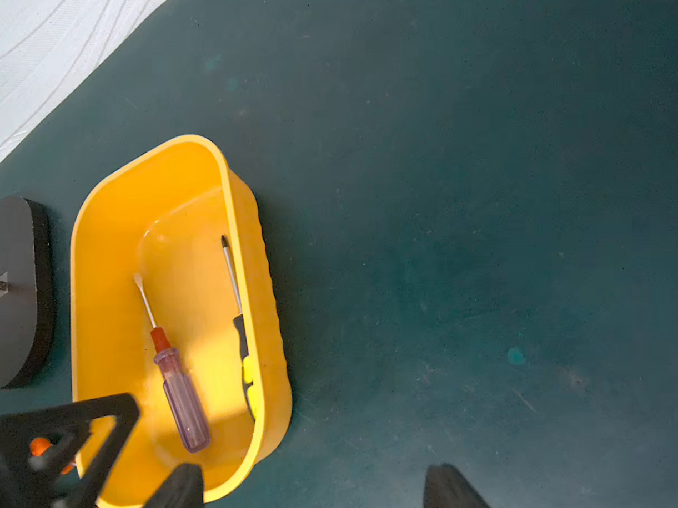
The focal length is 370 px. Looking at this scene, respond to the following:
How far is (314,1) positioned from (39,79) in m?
0.36

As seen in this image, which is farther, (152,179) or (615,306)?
(152,179)

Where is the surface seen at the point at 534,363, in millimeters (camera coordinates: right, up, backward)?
(120, -65, -246)

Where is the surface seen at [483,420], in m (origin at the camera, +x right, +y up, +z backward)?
(0.090, -0.100, -0.244)

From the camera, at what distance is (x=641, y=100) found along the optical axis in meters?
0.27

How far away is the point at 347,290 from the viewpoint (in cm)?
29.2

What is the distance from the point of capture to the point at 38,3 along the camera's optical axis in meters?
0.39

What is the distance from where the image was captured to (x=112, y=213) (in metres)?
0.33

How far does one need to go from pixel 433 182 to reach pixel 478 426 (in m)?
0.16

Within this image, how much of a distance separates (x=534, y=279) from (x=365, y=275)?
0.11m

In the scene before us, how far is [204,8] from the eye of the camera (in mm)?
427

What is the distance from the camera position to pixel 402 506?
0.24 meters

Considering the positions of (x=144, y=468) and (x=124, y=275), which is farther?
(x=124, y=275)

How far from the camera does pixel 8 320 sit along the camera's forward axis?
372 millimetres

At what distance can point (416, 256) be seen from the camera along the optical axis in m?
0.28

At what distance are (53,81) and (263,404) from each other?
0.49 metres

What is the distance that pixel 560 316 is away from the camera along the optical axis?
0.25 metres

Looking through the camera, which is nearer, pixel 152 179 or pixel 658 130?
pixel 658 130

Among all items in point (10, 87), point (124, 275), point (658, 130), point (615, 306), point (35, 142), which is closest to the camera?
point (615, 306)

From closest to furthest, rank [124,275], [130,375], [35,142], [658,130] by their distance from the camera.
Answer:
[658,130]
[130,375]
[124,275]
[35,142]

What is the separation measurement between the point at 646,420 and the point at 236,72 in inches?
16.27

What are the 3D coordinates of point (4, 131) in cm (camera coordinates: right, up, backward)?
(-45.1, 15.4, -46.2)

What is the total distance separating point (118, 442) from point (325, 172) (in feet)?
0.78
